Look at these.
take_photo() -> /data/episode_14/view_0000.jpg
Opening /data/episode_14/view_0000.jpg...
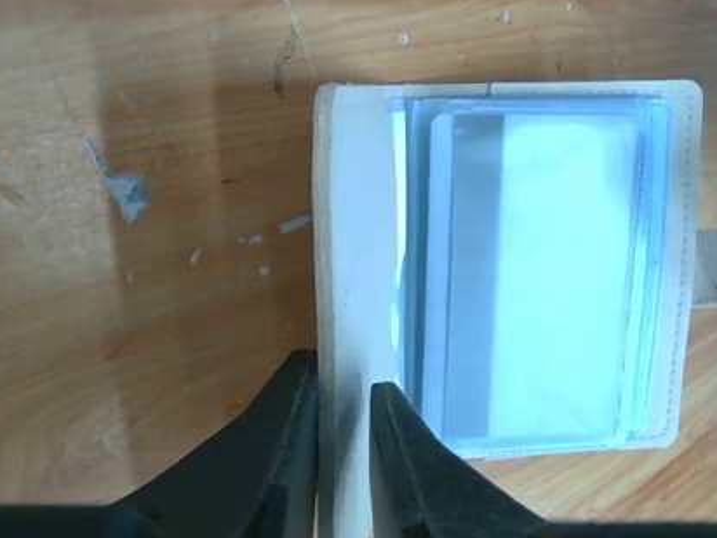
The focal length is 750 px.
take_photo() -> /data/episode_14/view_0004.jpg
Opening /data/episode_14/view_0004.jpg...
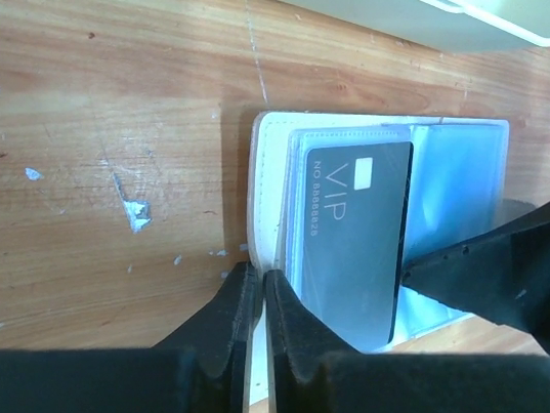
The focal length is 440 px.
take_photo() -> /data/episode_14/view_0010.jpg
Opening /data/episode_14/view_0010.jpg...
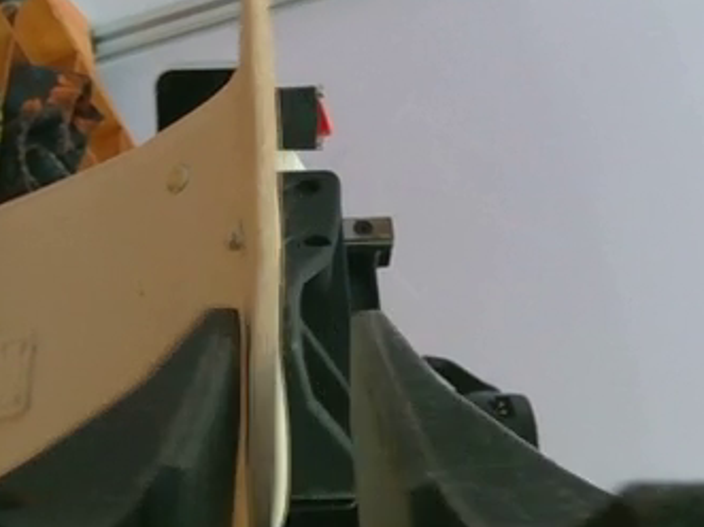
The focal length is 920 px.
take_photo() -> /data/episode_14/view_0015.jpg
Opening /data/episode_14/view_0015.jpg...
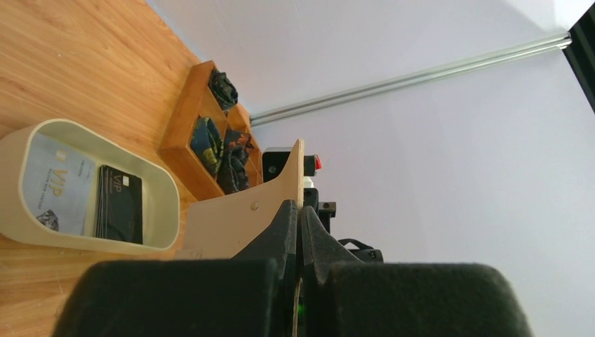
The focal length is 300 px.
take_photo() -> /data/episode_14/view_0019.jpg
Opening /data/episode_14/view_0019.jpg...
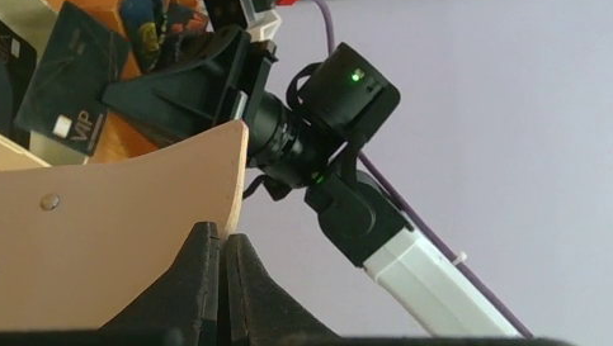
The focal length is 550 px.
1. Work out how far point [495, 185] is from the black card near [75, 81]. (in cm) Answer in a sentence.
I'd say 73.4 cm.
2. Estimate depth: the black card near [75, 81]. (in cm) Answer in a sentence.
It's 32.0 cm away.
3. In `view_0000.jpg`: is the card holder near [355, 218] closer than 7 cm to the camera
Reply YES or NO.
NO
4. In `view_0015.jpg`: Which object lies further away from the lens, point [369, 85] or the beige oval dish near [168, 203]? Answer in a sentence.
Point [369, 85] is the farther one.
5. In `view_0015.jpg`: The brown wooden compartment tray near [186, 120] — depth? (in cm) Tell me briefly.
Depth: 48.1 cm.
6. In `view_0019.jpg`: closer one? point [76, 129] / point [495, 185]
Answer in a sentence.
Point [76, 129] is closest.
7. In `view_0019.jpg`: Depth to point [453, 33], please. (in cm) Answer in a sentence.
I'd say 95.2 cm.
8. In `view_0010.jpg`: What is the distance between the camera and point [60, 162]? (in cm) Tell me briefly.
About 55.8 cm from the camera.
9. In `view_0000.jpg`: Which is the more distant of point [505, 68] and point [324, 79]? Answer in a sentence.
Point [505, 68] is more distant.
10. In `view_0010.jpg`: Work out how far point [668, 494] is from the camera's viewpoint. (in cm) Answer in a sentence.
I'd say 3.6 cm.
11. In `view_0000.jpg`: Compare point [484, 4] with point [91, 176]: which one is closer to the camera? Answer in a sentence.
Point [91, 176] is closest.
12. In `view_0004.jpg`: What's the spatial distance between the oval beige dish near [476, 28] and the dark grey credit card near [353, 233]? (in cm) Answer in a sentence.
I get 7.8 cm.
